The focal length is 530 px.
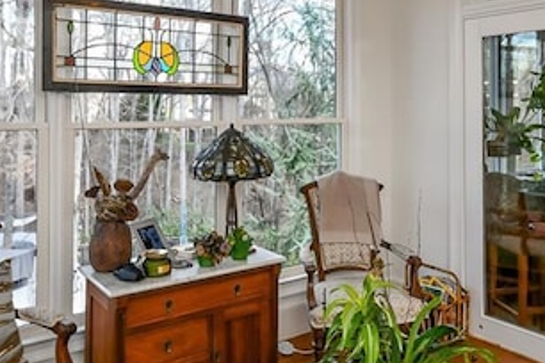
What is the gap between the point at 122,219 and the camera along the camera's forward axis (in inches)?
103

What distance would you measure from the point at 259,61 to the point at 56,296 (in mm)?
1774

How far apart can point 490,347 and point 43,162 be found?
2.88 m

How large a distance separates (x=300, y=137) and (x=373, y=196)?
0.65 m

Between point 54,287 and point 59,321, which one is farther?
point 54,287

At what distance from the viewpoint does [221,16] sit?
3113 mm

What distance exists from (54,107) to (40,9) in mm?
482

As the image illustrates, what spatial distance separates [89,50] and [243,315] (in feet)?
5.10

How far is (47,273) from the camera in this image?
9.23 ft

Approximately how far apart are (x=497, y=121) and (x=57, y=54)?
2.62 metres

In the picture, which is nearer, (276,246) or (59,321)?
(59,321)

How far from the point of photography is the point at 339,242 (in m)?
3.40

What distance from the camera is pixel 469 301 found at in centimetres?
358

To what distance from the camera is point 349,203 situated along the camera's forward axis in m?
3.40

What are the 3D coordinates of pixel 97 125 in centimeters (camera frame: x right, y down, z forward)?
(-90, -30, 283)

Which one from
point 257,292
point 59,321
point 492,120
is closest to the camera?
point 59,321

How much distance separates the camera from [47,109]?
2.71 m

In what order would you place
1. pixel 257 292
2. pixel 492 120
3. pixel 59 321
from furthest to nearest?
1. pixel 492 120
2. pixel 257 292
3. pixel 59 321

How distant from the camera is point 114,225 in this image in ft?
8.64

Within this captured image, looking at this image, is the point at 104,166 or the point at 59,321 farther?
the point at 104,166

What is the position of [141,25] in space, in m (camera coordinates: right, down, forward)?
(-0.71, -0.86, 2.89)

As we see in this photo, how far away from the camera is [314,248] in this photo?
132 inches

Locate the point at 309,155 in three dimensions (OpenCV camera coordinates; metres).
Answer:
(0.26, -0.19, 3.72)
